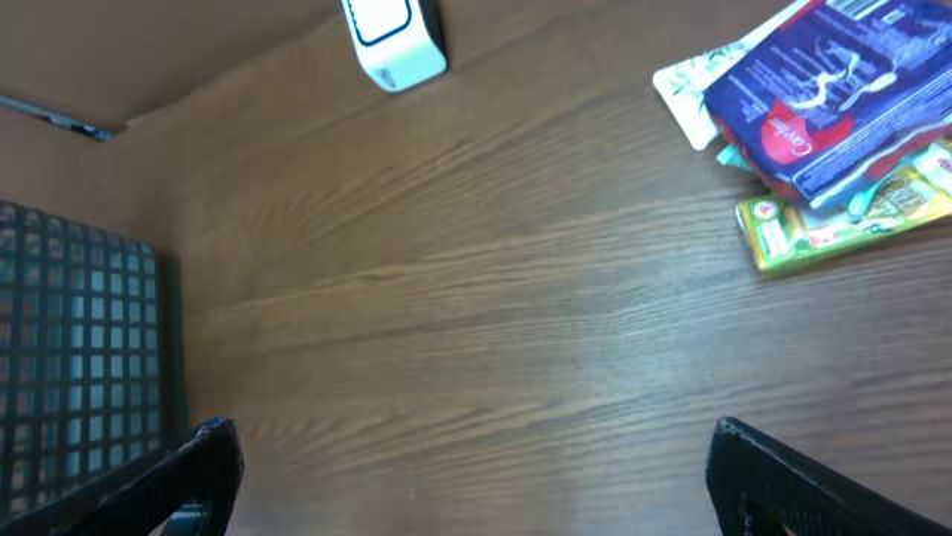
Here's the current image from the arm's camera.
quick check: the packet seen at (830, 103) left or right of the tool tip right
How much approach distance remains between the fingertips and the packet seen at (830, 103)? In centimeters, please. 23.0
